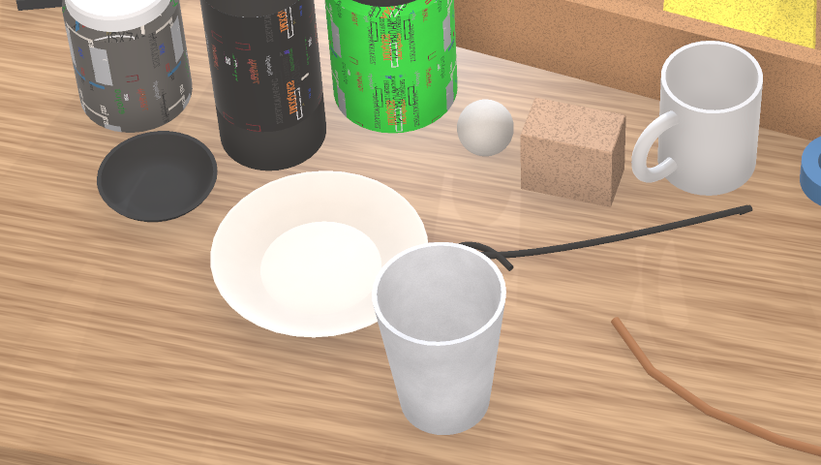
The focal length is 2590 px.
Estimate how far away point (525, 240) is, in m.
1.763
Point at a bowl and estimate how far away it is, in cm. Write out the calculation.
Location: (157, 175)
Endpoints: (97, 176), (216, 176)
Size in the image = 216 - 97 = 119 px
Actual size ≈ 8.3 cm
Depth = focal length · actual size / size in the image = 2590 · 8.3 / 119 = 180.6 cm
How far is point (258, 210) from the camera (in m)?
1.772
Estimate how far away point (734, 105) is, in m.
1.798
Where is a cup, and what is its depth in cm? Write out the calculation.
Location: (440, 311)
Endpoints: (418, 427), (447, 243)
Size in the image = √((447 - 418)² + (427 - 243)²) = 186 px
Actual size ≈ 12.4 cm
Depth = focal length · actual size / size in the image = 2590 · 12.4 / 186 = 172.7 cm
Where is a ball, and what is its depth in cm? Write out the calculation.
Location: (485, 128)
Endpoints: (457, 127), (513, 127)
Size in the image = 513 - 457 = 56 px
Actual size ≈ 3.9 cm
Depth = focal length · actual size / size in the image = 2590 · 3.9 / 56 = 180.4 cm
